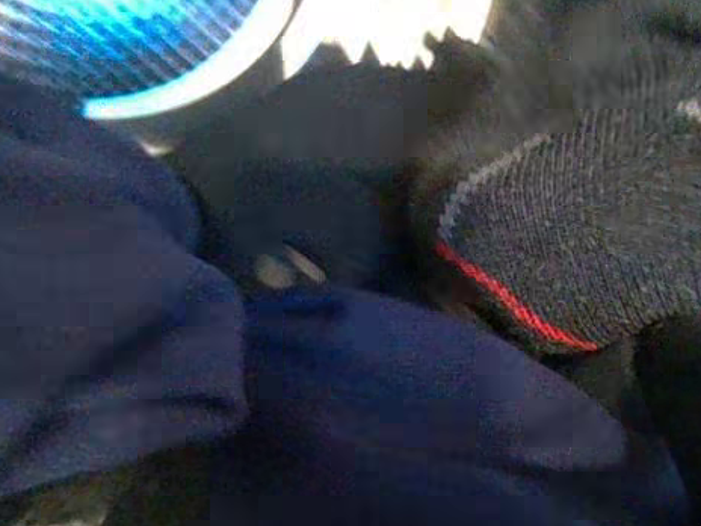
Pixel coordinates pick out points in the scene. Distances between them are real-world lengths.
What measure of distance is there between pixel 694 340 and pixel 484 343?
0.098 feet

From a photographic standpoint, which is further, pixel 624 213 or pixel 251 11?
pixel 251 11

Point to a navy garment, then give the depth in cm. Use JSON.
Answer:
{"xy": [351, 445], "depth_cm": 8.5}

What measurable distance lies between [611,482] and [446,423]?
2.6 cm

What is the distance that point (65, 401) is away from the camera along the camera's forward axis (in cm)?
6.2

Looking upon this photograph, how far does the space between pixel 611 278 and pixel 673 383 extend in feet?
0.06

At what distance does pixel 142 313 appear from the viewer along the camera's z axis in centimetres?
7.1

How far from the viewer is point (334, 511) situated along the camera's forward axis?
79 mm

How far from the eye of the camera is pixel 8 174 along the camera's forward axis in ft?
0.25

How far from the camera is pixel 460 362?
0.09 m

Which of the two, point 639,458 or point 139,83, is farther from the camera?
point 139,83

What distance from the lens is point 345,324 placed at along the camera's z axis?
97 mm

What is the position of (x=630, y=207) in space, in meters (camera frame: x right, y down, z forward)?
(0.041, -0.008, 0.089)

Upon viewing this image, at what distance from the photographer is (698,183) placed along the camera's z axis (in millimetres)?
87

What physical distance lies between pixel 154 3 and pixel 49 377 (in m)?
0.43

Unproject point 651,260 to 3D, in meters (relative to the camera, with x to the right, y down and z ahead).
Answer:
(0.045, 0.000, 0.089)

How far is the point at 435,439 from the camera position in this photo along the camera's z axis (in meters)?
0.09

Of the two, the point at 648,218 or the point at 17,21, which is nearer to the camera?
the point at 648,218
